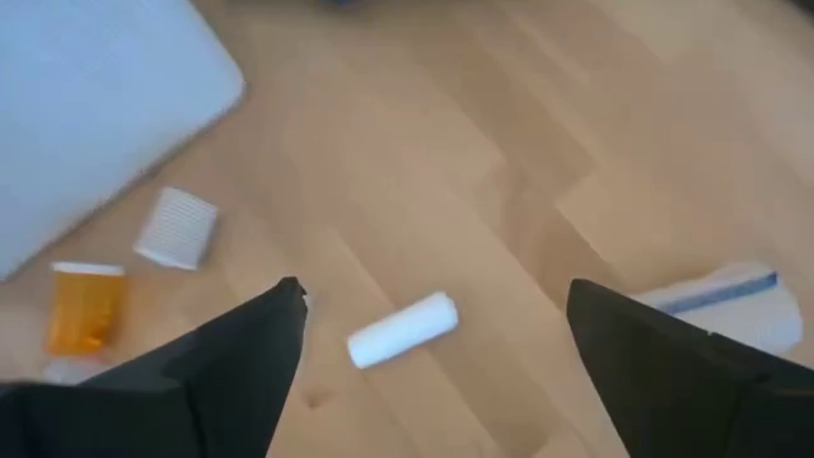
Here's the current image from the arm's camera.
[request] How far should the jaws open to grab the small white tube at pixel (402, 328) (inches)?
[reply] 1.1 inches
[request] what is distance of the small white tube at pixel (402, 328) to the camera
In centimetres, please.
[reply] 28.4 centimetres
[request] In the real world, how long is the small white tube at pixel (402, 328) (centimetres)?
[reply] 8.1 centimetres
